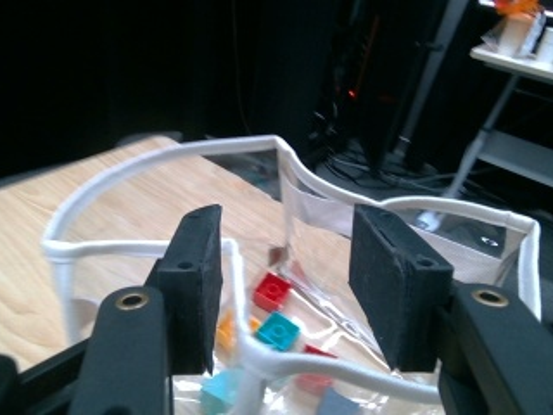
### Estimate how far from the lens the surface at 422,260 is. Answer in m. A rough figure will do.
0.08 meters

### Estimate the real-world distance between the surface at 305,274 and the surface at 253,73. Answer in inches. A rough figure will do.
52 inches

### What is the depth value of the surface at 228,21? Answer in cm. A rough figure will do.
145 centimeters

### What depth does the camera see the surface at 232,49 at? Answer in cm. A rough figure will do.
151 centimeters

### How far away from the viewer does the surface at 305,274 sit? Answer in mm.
436 millimeters

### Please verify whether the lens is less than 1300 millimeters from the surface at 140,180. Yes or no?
Yes

